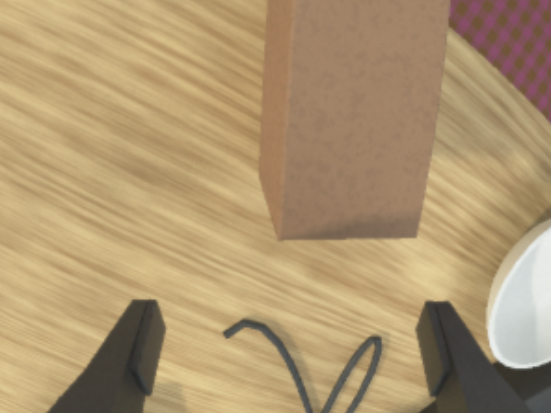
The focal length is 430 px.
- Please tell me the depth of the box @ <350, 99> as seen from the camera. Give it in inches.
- roughly 4.2 inches
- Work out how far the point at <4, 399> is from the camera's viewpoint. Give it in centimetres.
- roughly 20.2 centimetres
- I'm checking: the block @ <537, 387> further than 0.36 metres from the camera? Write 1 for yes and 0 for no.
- 0
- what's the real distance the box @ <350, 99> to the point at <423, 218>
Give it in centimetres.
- roughly 10.5 centimetres
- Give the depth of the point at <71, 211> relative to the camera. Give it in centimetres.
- roughly 17.0 centimetres
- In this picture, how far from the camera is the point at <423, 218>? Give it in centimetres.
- roughly 19.3 centimetres
